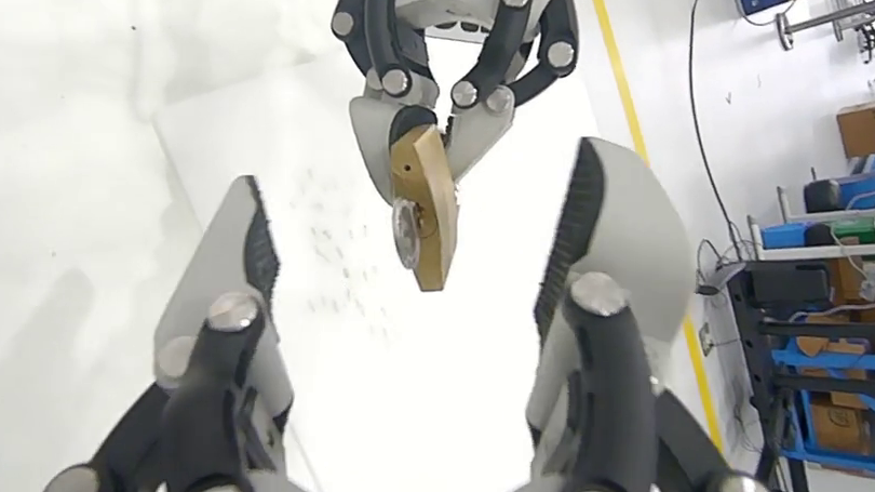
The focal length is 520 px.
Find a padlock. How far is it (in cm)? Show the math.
Position in the image: (426, 221)
Edges: (395, 209), (457, 205)
Apparent size = sqrt((457 - 395)^2 + (209 - 205)^2) = 62 px
Real size ≈ 1.9 cm
Distance from the camera = focal length * real size / apparent size = 520 * 1.9 / 62 = 15.9 cm
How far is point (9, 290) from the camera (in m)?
0.242
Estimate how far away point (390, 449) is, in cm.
35.5
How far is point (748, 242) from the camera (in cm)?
280.7
